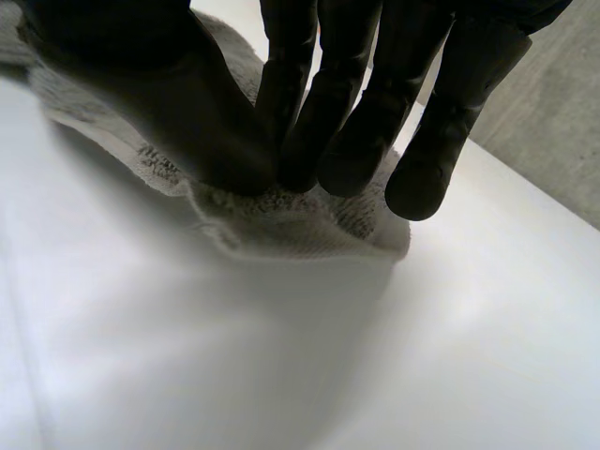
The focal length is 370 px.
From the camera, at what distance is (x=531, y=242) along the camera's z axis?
1.058 ft

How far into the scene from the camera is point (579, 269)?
0.32 meters

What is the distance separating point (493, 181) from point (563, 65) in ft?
0.57

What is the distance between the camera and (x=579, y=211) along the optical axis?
451mm

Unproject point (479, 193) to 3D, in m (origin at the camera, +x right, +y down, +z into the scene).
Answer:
(0.184, -0.029, 0.371)

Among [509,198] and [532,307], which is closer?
[532,307]

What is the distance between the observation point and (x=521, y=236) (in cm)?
32.4

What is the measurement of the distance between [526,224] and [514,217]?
0.50 inches

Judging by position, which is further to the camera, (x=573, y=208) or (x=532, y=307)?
(x=573, y=208)

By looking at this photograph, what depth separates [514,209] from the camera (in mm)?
374

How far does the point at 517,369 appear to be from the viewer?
0.19 meters

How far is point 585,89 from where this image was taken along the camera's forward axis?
431mm

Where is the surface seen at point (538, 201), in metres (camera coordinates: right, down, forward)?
(0.283, -0.024, 0.429)

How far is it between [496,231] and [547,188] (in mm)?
229

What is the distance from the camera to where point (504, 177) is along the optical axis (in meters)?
0.45

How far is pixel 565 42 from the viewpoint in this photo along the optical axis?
438 millimetres

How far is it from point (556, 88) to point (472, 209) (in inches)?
10.01

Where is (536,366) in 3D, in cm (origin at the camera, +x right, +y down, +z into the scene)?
(12.9, 7.8, 19.7)

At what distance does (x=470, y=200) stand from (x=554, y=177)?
0.21m

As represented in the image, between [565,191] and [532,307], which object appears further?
[565,191]

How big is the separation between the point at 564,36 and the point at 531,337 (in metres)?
0.41
